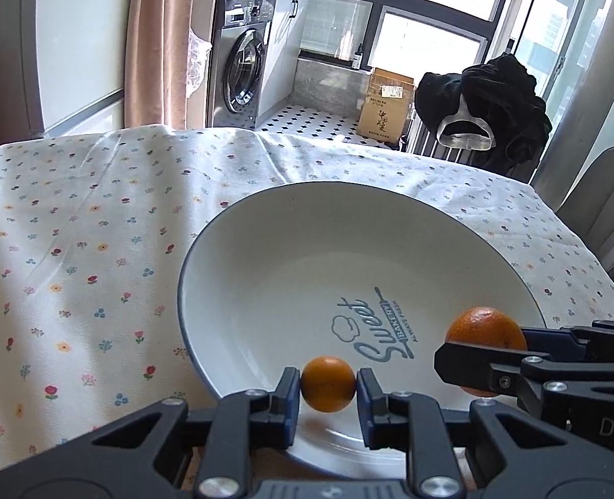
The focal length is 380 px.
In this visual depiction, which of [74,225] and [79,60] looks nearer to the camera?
[74,225]

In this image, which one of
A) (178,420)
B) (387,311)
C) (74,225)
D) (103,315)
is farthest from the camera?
(74,225)

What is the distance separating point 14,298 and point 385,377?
220 millimetres

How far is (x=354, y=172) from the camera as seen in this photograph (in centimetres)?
37.4

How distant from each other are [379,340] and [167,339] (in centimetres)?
11.8

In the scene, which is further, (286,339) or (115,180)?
(115,180)

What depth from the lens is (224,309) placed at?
0.189 meters

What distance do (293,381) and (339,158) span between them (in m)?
0.307

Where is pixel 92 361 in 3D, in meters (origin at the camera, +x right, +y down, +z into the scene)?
(-0.114, 0.056, 0.170)

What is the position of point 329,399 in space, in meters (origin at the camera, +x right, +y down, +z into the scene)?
(0.008, 0.058, 0.138)

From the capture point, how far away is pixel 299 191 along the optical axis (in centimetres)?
25.2

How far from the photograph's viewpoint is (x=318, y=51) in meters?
2.504

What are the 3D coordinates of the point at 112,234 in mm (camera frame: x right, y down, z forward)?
(-139, -13, 246)

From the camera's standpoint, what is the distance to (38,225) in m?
0.241

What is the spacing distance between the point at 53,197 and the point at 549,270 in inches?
17.73

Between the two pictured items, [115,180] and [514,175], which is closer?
[115,180]

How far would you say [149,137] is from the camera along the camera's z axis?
36.5cm

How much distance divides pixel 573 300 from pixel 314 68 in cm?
262.8

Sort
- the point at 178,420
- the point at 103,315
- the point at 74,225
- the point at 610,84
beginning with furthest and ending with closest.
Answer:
the point at 610,84, the point at 74,225, the point at 103,315, the point at 178,420

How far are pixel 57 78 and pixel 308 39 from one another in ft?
7.172

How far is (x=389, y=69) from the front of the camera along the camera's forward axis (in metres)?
2.476

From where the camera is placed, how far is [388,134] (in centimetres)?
234.1

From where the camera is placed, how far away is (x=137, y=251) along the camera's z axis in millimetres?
237
